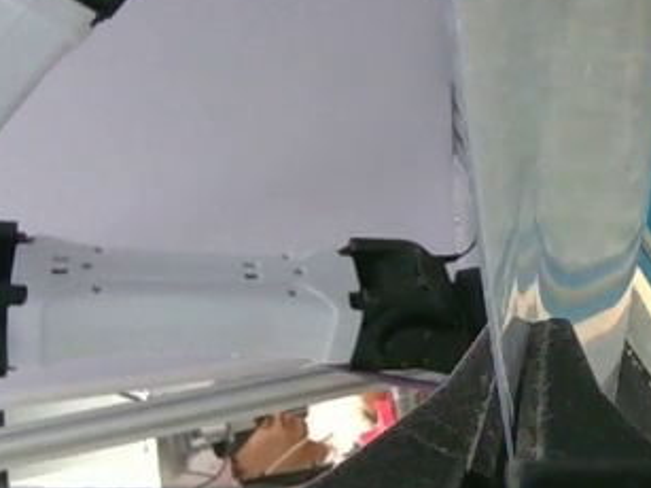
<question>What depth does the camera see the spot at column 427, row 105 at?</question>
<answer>roughly 88.4 cm</answer>
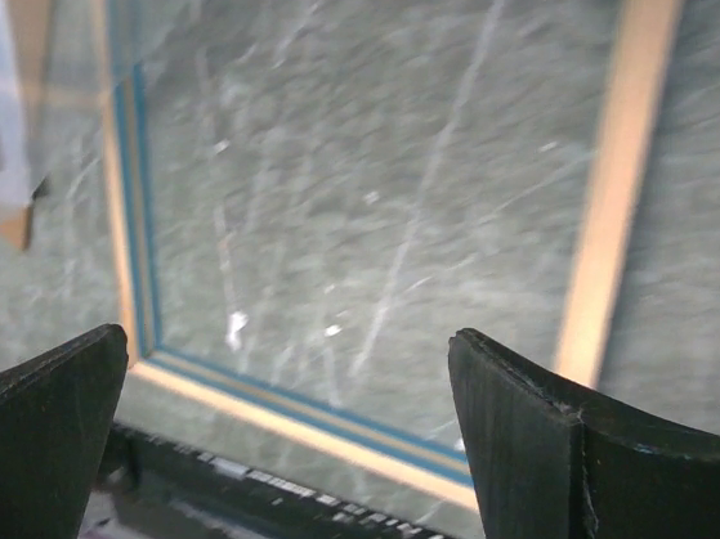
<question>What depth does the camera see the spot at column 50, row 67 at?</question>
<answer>roughly 41.3 cm</answer>
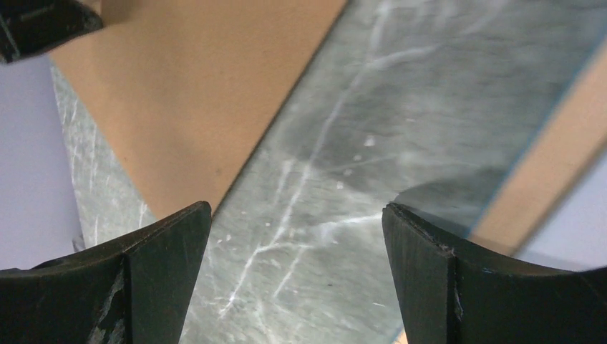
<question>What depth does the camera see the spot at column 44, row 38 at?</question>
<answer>roughly 21.5 cm</answer>
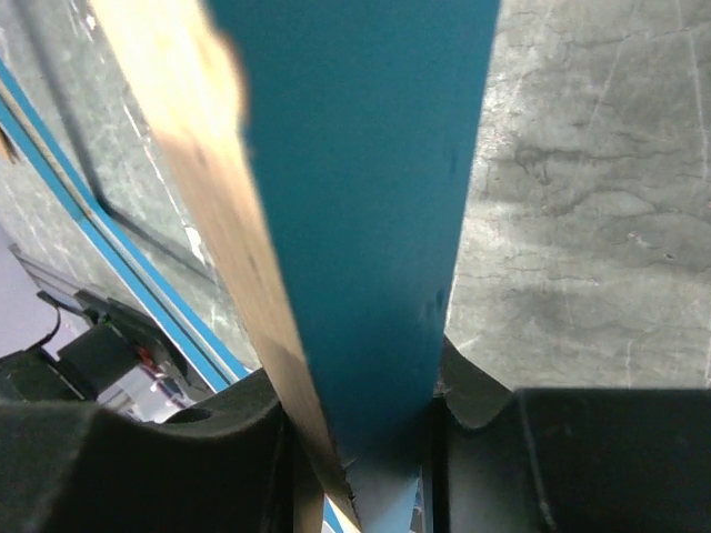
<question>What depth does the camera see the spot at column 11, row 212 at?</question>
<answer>roughly 59.3 cm</answer>
